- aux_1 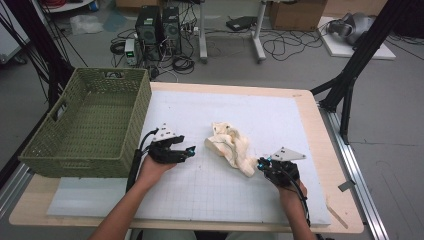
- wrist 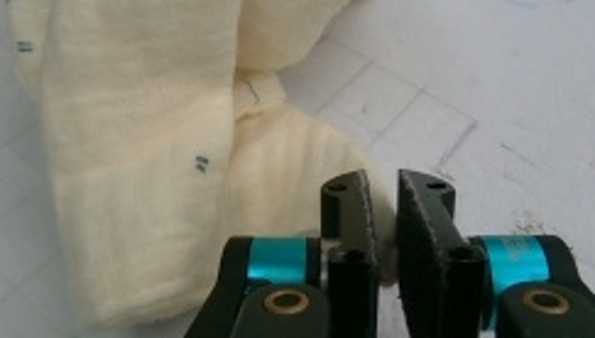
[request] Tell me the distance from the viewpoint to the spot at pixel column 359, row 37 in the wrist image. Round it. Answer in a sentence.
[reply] The picture puts the spot at pixel column 359, row 37 in the wrist image at a depth of 18 cm.
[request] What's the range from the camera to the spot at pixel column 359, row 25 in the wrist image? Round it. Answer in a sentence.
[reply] The camera depth at the spot at pixel column 359, row 25 in the wrist image is 19 cm.
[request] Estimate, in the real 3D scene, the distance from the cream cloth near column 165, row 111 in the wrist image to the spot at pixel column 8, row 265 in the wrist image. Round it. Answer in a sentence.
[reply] The straight-line distance between the cream cloth near column 165, row 111 in the wrist image and the spot at pixel column 8, row 265 in the wrist image is 6 cm.
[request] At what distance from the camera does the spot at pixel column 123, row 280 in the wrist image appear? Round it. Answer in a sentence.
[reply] Looking through the camera, the spot at pixel column 123, row 280 in the wrist image is about 9 cm away.
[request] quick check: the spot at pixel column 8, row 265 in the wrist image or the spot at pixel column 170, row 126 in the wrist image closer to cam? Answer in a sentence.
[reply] Of the spot at pixel column 8, row 265 in the wrist image and the spot at pixel column 170, row 126 in the wrist image, the lower depth value goes to the spot at pixel column 170, row 126 in the wrist image.
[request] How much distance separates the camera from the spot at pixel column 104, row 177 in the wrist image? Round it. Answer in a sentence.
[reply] The z-distance from the camera to the spot at pixel column 104, row 177 in the wrist image is 10 cm.
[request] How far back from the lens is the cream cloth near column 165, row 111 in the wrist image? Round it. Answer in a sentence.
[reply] The range from the camera to the cream cloth near column 165, row 111 in the wrist image is 10 cm.
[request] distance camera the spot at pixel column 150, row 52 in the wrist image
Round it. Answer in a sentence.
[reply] The distance from the camera to the spot at pixel column 150, row 52 in the wrist image is 10 cm.
